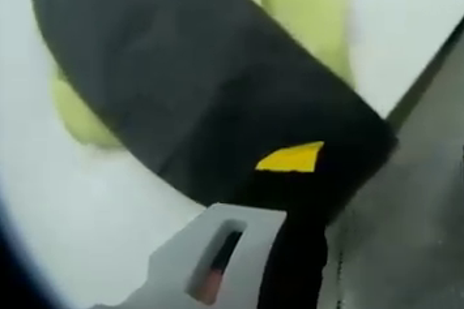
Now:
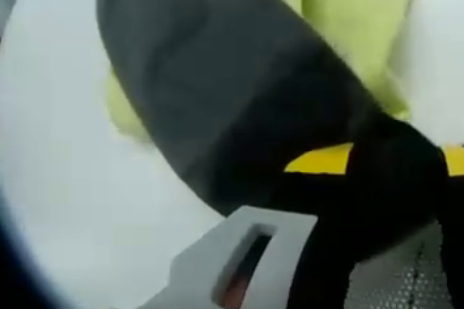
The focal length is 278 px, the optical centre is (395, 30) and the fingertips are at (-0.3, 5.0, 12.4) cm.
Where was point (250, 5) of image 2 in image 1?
out of view
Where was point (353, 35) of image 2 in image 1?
[301, 25]
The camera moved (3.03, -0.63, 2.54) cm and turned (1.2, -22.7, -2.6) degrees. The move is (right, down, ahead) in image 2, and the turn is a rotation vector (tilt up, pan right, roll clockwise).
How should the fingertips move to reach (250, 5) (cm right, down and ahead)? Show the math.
Same point in image 1: out of view, so can't triangulate
Depth ≈ 13.5 cm
Right of the camera ≈ -7.8 cm
Down from the camera ≈ -1.3 cm
Offset = (right, down, depth) − fingertips = (-7.8, -1.3, 13.5) − (-0.3, 5.0, 12.4) = (-7.5, -6.3, 1.1) cm
Between the fingers? no
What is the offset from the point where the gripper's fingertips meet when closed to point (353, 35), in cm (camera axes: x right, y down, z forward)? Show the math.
Same point in image 1: (301, 25)
Lens distortion: small
Corrected for the turn = (301, 25) rotated by (-1.2, 22.7, 2.6) degrees = (415, 29)
Shift in x = 415 − 353 = 62 px
Pixels from centre = 415 − 395 = 20 px
Depth = (focal length × move right − pixels from centre × move ahead) ÷ shift = (278 × 3.03 − 20 × 2.54) ÷ 62 = (842.34 − 50.8) ÷ 62 = 791.54 ÷ 62 = 12.8 cm
Right of the camera = (x − centre x) × depth ÷ focal length = (353 − 395) × 12.8 ÷ 278 = -1.9 cm
Down from the camera = (y − centre y) × depth ÷ focal length = (35 − 30) × 12.8 ÷ 278 = 0.2 cm
Offset = (right, down, depth) − fingertips = (-1.9, 0.2, 12.8) − (-0.3, 5.0, 12.4) = (-1.6, -4.8, 0.4) cm
Between the fingers? no
